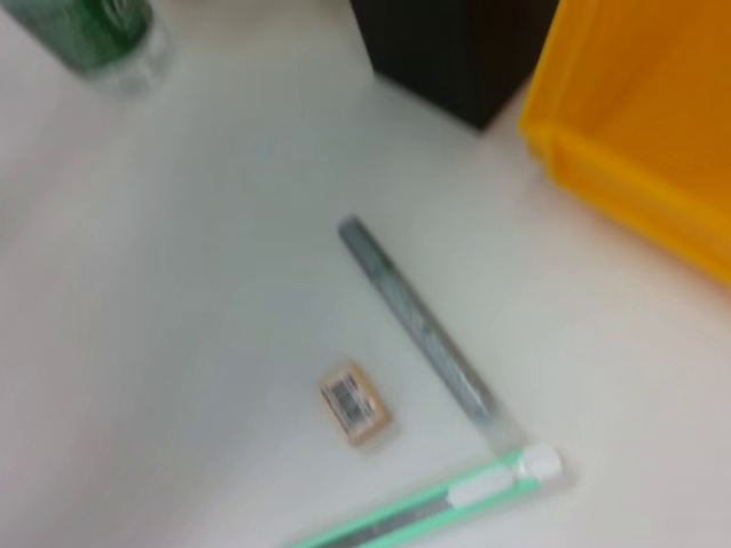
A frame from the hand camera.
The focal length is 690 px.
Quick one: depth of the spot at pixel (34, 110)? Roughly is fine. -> 42 cm
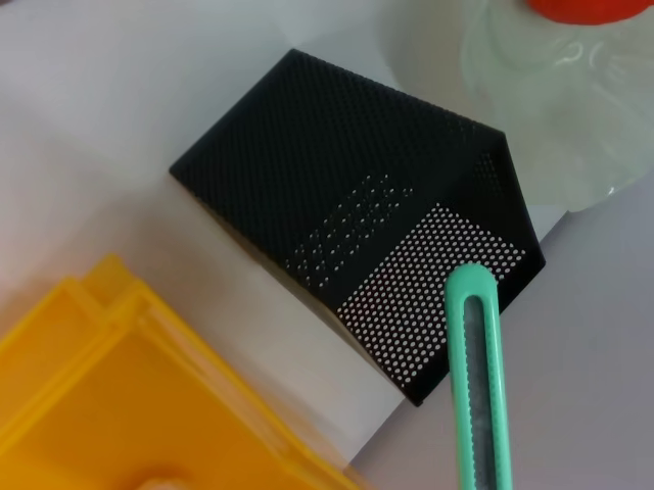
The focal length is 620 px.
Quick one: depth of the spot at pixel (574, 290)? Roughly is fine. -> 41 cm
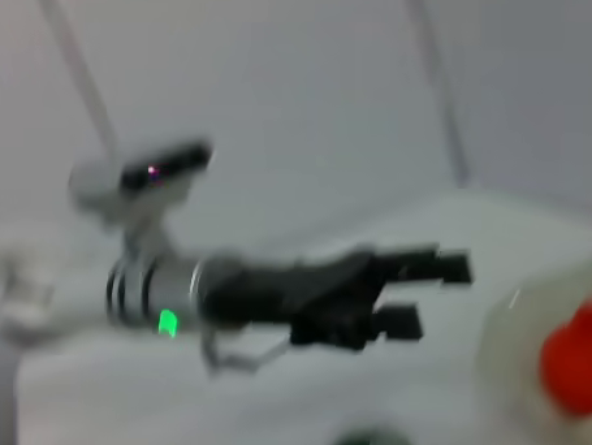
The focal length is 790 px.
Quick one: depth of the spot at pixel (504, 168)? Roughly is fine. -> 94 cm
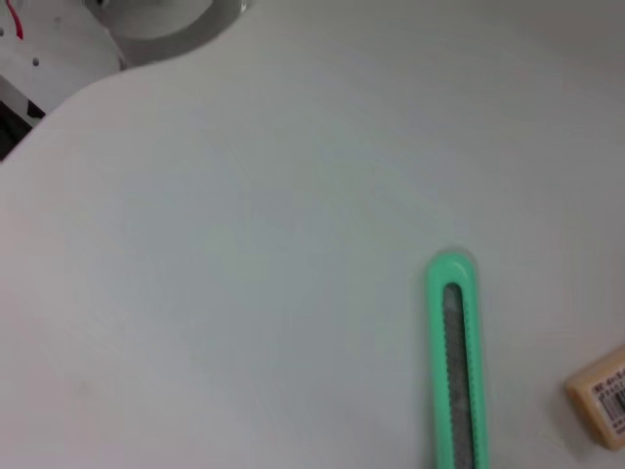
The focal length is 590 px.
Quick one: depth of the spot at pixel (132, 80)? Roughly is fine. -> 20 cm
